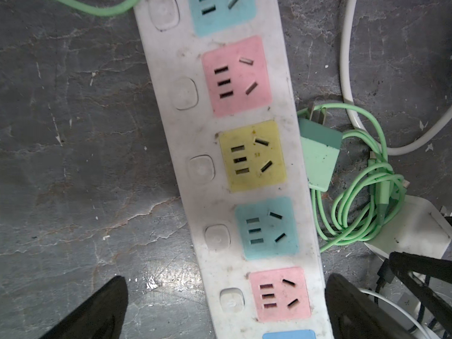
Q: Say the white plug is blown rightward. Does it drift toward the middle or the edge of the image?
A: the edge
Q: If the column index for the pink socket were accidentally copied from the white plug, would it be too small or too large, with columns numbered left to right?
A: too large
